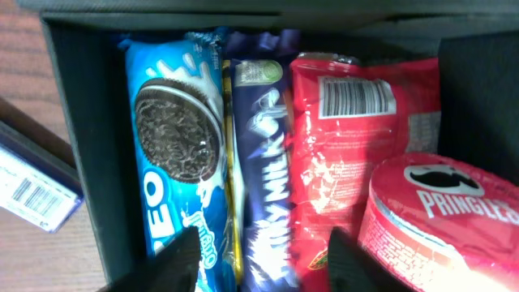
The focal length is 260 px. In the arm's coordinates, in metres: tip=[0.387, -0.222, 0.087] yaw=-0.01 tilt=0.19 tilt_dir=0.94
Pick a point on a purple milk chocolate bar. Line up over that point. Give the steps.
Purple milk chocolate bar: at (263, 163)
Spot straight below the gripper: (250, 189)
Error right in the picture ~ 0.007 m
Error up in the picture ~ 0.013 m
Picture right, in the arm's axes = (cos(yaw), sin(yaw)) = (cos(-0.01), sin(-0.01)) = (1.000, -0.010)
Picture up, in the arm's axes = (-sin(yaw), cos(yaw)) = (0.010, 1.000)
Move = error right * picture right + error up * picture up = 0.007 * (1.000, -0.010) + 0.013 * (0.010, 1.000) = (0.007, 0.013) m
Goal = tip + move = (0.387, -0.222) + (0.007, 0.013) = (0.394, -0.209) m
Distance to move = sqrt(0.007**2 + 0.013**2) = 0.015 m
Lined up before the move (within 0.02 m)? 0.015 < 0.02, so yes
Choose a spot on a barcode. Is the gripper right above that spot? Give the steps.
Barcode: at (32, 186)
Spot straight below the gripper: (250, 189)
Error right in the picture ~ -0.129 m
Error up in the picture ~ -0.010 m
Picture right, in the arm's axes = (cos(yaw), sin(yaw)) = (cos(-0.01), sin(-0.01)) = (1.000, -0.010)
Picture up, in the arm's axes = (-sin(yaw), cos(yaw)) = (0.010, 1.000)
Move = error right * picture right + error up * picture up = -0.129 * (1.000, -0.010) + (-0.010) * (0.010, 1.000) = (-0.129, -0.009) m
Goal = tip + move = (0.387, -0.222) + (-0.129, -0.009) = (0.258, -0.231) m
Distance to move = sqrt((-0.129)**2 + (-0.009)**2) = 0.129 m
Lined up (within 0.02 m)? 0.129 >= 0.02, so no
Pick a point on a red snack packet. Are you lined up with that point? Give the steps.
Red snack packet: at (340, 154)
Spot straight below the gripper: (250, 189)
Error right in the picture ~ 0.048 m
Error up in the picture ~ 0.015 m
Picture right, in the arm's axes = (cos(yaw), sin(yaw)) = (cos(-0.01), sin(-0.01)) = (1.000, -0.010)
Picture up, in the arm's axes = (-sin(yaw), cos(yaw)) = (0.010, 1.000)
Move = error right * picture right + error up * picture up = 0.048 * (1.000, -0.010) + 0.015 * (0.010, 1.000) = (0.048, 0.015) m
Goal = tip + move = (0.387, -0.222) + (0.048, 0.015) = (0.435, -0.207) m
Distance to move = sqrt(0.048**2 + 0.015**2) = 0.050 m
Lined up (within 0.02 m)? 0.050 >= 0.02, so no
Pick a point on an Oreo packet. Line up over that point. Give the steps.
Oreo packet: at (174, 138)
Spot straight below the gripper: (250, 189)
Error right in the picture ~ -0.034 m
Error up in the picture ~ 0.029 m
Picture right, in the arm's axes = (cos(yaw), sin(yaw)) = (cos(-0.01), sin(-0.01)) = (1.000, -0.010)
Picture up, in the arm's axes = (-sin(yaw), cos(yaw)) = (0.010, 1.000)
Move = error right * picture right + error up * picture up = -0.034 * (1.000, -0.010) + 0.029 * (0.010, 1.000) = (-0.034, 0.029) m
Goal = tip + move = (0.387, -0.222) + (-0.034, 0.029) = (0.353, -0.193) m
Distance to move = sqrt((-0.034)**2 + 0.029**2) = 0.045 m
Lined up before the move (within 0.02 m)? 0.045 >= 0.02, so no
